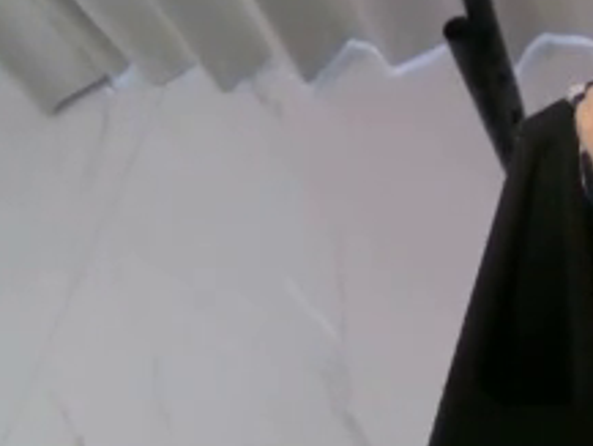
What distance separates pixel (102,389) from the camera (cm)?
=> about 154.7 cm
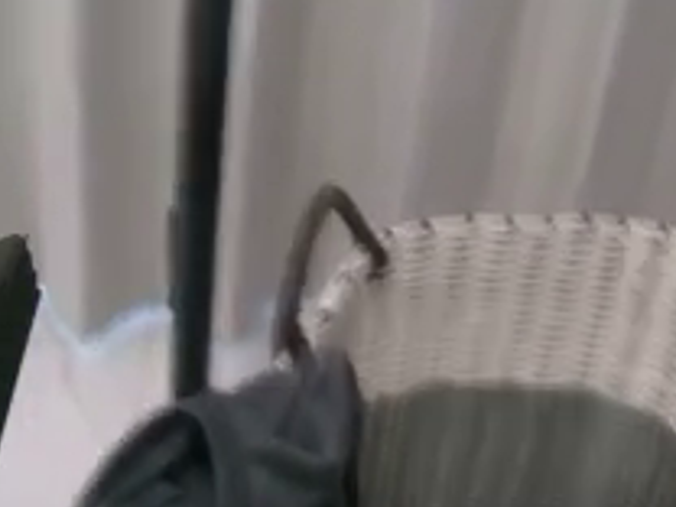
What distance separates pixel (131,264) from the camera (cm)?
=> about 129.2 cm
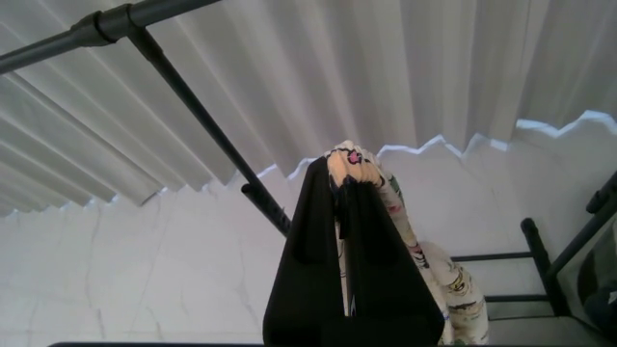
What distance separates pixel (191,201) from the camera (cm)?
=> about 169.1 cm
